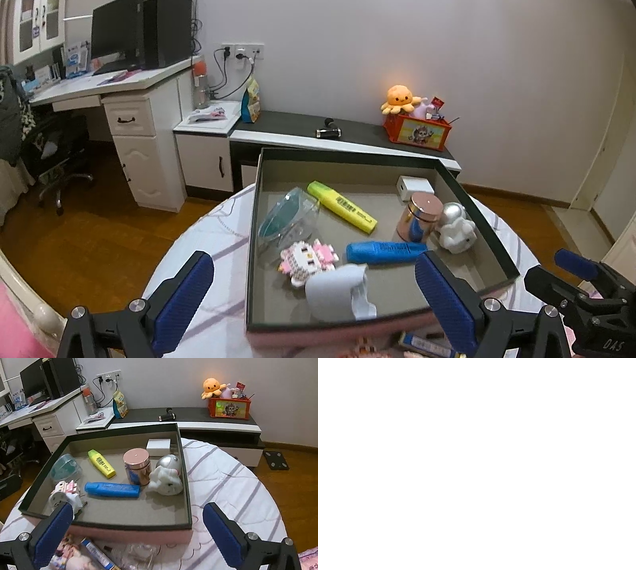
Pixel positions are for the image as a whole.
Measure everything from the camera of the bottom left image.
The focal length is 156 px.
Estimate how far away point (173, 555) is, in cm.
17.1
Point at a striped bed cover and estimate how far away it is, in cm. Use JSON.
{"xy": [228, 488], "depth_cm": 22.9}
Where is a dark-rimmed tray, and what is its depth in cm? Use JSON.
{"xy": [186, 478], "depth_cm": 19.7}
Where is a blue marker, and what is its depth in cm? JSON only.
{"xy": [111, 489], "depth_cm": 26.0}
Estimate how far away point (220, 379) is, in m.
1.003
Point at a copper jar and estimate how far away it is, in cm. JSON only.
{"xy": [137, 470], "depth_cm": 25.2}
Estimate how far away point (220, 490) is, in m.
0.229
